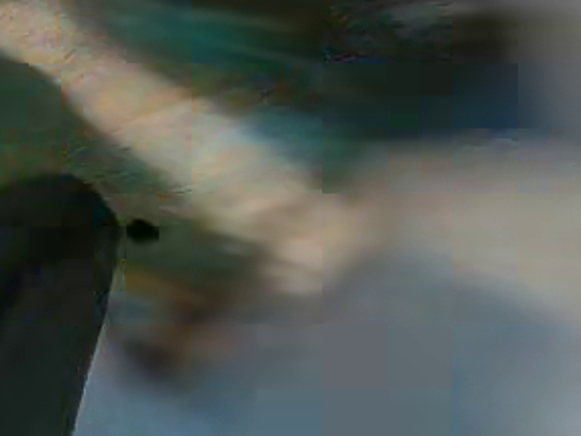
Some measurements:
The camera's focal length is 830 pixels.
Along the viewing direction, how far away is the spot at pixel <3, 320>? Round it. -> about 0.07 meters
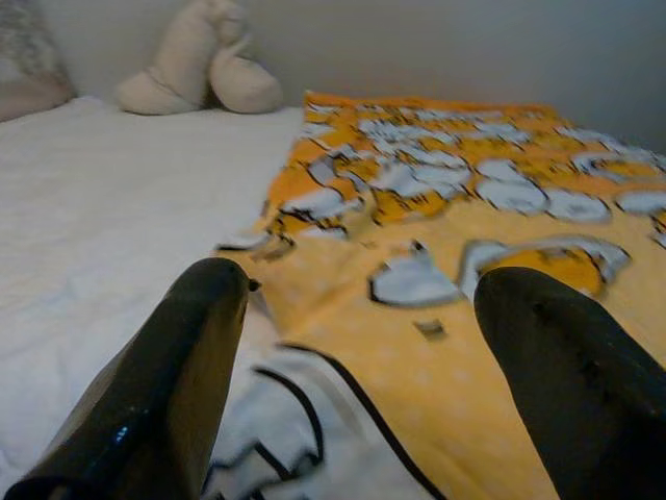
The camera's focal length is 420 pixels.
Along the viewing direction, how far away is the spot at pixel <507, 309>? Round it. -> about 0.09 meters
